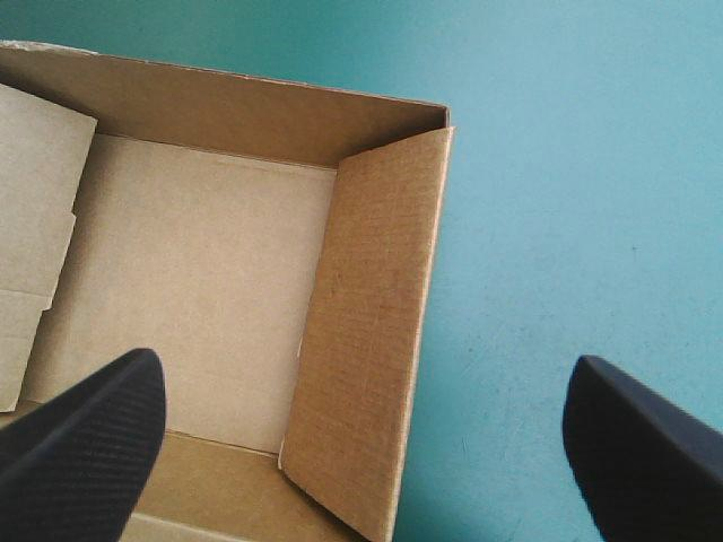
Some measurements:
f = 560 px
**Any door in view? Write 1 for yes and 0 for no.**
0

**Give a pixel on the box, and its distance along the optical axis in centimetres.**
374,315, 26.0 cm

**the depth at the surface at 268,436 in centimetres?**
33.3 cm

